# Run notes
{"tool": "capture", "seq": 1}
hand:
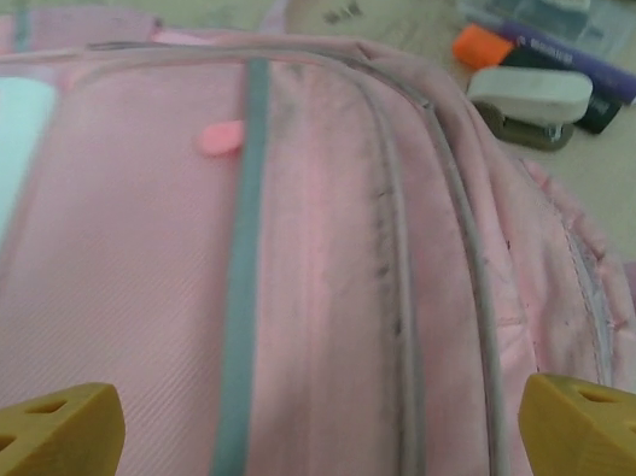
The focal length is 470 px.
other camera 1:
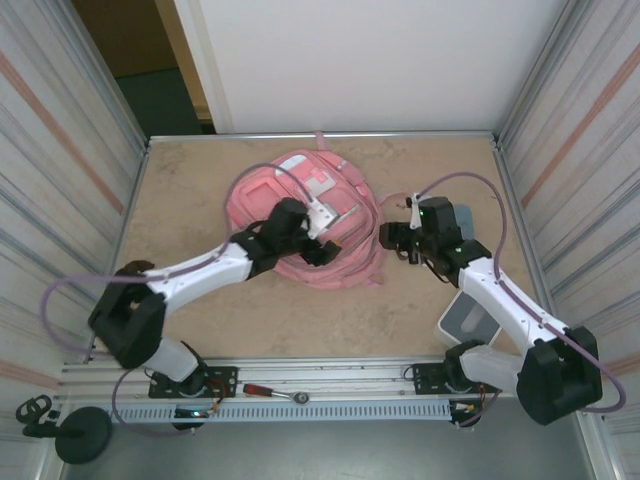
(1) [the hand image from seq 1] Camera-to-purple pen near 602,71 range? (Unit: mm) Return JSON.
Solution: {"answer_mm": 287}
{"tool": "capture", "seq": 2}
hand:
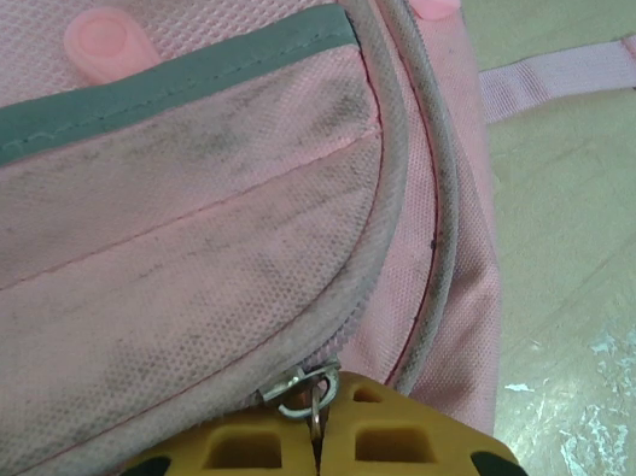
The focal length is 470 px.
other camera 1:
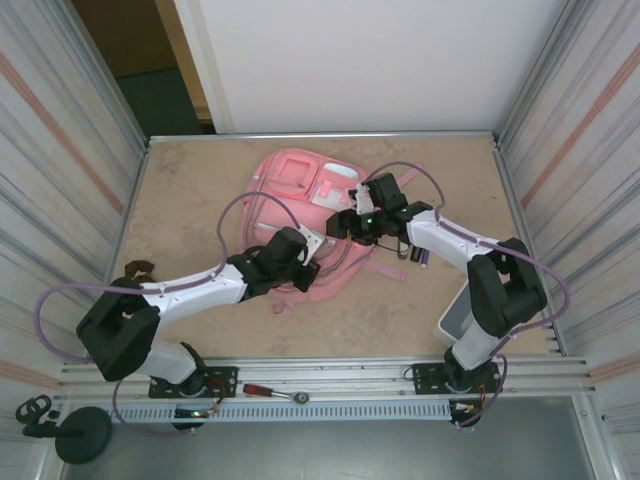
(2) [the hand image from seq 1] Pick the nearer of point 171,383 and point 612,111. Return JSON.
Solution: {"answer": "point 171,383"}
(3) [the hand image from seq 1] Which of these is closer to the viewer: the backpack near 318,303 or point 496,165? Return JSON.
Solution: {"answer": "backpack near 318,303"}
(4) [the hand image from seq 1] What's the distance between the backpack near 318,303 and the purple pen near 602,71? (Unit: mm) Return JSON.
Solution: {"answer_mm": 255}
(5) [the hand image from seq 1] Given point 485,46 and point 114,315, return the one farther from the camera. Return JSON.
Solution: {"answer": "point 485,46"}
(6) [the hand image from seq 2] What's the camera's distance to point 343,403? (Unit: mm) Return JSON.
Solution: {"answer_mm": 79}
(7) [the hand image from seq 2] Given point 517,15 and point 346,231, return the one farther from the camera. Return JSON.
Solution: {"answer": "point 517,15"}
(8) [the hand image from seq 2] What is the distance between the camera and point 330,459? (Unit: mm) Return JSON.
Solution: {"answer_mm": 62}
